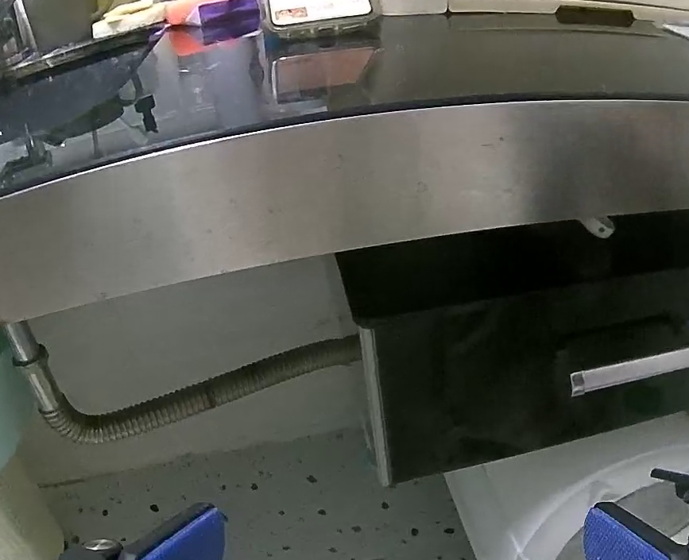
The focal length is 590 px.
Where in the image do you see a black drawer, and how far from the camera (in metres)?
(485, 382), 0.461 metres

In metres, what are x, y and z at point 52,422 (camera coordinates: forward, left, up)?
(0.618, 0.344, -0.152)

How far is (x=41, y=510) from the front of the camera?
0.837m

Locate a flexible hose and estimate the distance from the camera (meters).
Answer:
(184, 399), 0.709 meters

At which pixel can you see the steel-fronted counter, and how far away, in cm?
(328, 174), 27.0 cm

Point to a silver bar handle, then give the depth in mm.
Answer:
(640,370), 447 mm

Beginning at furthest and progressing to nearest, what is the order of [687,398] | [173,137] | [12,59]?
[12,59]
[687,398]
[173,137]

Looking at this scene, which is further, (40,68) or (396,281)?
(40,68)

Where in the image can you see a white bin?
(572,531)

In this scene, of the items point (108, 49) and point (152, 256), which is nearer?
point (152, 256)

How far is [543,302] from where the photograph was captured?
427 mm

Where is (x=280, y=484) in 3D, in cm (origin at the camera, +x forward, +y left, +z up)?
(100.5, 11.9, -35.9)

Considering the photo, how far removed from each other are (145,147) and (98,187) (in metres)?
0.028

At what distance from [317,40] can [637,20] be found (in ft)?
0.952

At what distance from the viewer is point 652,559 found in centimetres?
9.5

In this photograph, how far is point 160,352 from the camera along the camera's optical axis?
3.014ft

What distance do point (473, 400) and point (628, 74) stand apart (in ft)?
0.933

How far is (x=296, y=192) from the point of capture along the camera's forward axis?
272 mm

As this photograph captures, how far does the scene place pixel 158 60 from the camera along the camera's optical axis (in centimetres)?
41.3

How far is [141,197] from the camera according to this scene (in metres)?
0.260

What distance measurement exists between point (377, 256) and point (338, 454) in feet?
2.189

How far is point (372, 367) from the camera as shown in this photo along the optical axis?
1.438 feet
